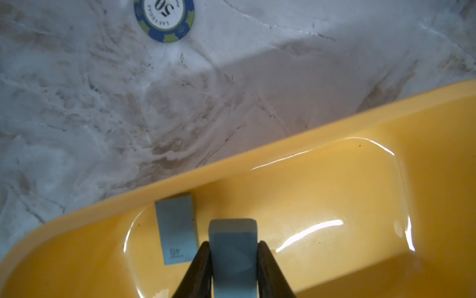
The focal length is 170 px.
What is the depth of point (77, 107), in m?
0.116
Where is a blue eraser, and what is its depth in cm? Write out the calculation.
Pixel: (232, 231)
Edge pixels: (211, 258), (256, 258)
Size in pixels = 256 - 211 = 45 px
Physical size ≈ 2.3 cm
Depth = focal length * physical size / size in pixels = 170 * 2.3 / 45 = 8.7 cm
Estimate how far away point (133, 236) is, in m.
0.123
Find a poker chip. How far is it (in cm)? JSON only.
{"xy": [164, 18], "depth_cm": 11.1}
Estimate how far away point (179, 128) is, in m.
0.120
